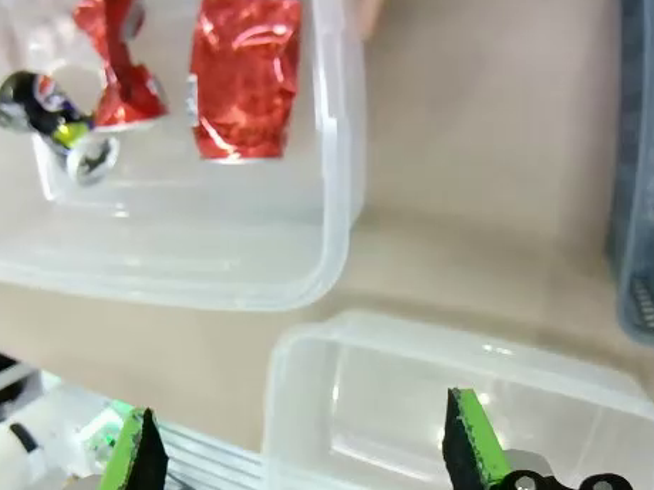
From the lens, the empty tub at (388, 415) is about 48 centimetres away.
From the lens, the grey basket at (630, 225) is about 26 centimetres away.
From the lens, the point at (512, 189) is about 40 centimetres away.
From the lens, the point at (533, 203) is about 39 centimetres away.
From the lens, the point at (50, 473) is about 69 centimetres away.
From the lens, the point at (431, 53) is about 39 centimetres away.
